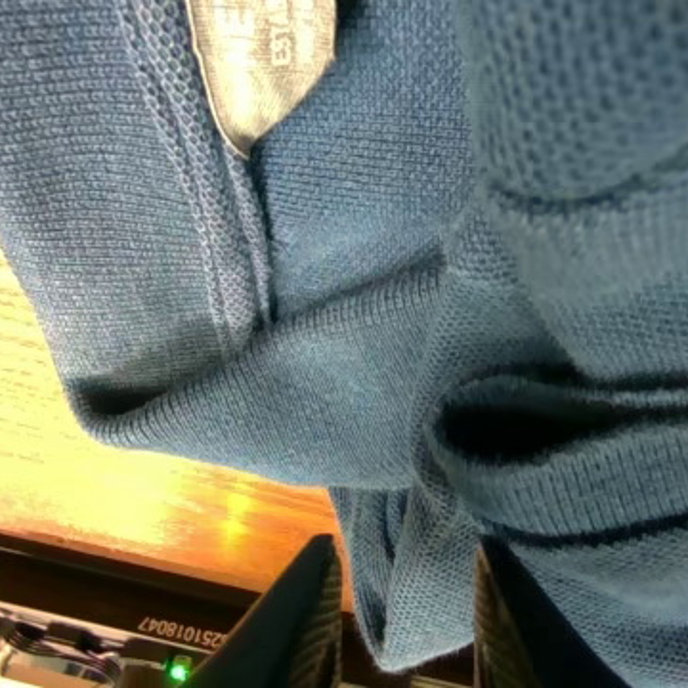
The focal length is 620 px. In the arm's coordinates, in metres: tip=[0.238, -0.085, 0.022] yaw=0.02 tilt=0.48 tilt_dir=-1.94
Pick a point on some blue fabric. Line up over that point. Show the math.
Blue fabric: pixel (583, 299)
Where the gripper would land: (414, 516)
Error right in the image ≈ 0.016 m
Error up in the image ≈ 0.050 m
Image right, in the arm's axes = (cos(yaw), sin(yaw)) = (cos(0.02), sin(0.02)) = (1.000, 0.020)
Image up, in the arm's axes = (-sin(yaw), cos(yaw)) = (-0.020, 1.000)
Move = error right × image right + error up × image up = 0.016 × (1.000, 0.020) + 0.050 × (-0.020, 1.000) = (0.015, 0.050) m
New position = tip + move = (0.238, -0.085) + (0.015, 0.050) = (0.253, -0.035) m
Distance to move = √(0.015² + 0.050²) = 0.052 m
Lined up before the move (within 0.02 m)? 0.052 ≥ 0.02, so no
